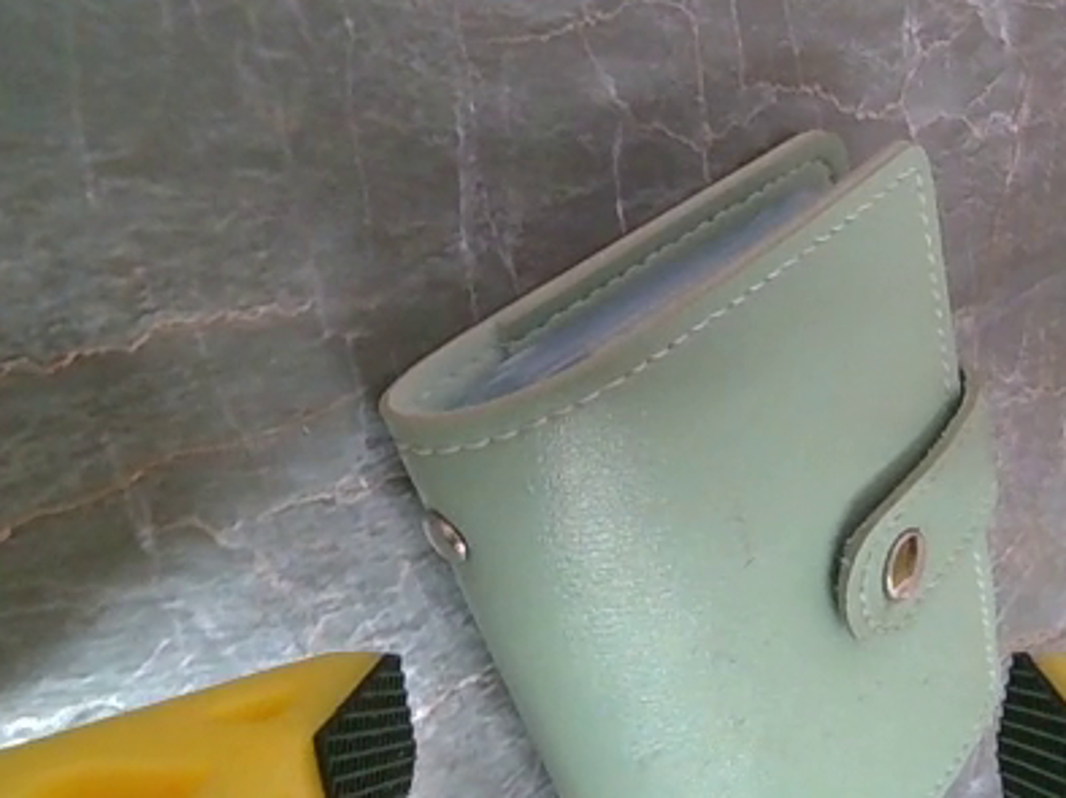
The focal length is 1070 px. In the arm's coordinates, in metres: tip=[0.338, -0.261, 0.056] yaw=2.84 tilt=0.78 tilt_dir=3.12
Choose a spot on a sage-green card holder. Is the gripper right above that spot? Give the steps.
Sage-green card holder: pixel (699, 469)
Spot straight below the gripper: (532, 594)
Error right in the picture ≈ 0.019 m
Error up in the picture ≈ 0.010 m
Picture right, in the arm's axes = (cos(yaw), sin(yaw)) = (cos(2.84), sin(2.84)) = (-0.955, 0.297)
Picture up, in the arm's axes = (-sin(yaw), cos(yaw)) = (-0.297, -0.955)
Move = error right × picture right + error up × picture up = 0.019 × (-0.955, 0.297) + 0.010 × (-0.297, -0.955) = (-0.021, -0.004) m
New position = tip + move = (0.338, -0.261) + (-0.021, -0.004) = (0.317, -0.265) m
Length of the move = √((-0.021)² + (-0.004)²) = 0.021 m
Lined up (within 0.02 m)? 0.021 ≥ 0.02, so no
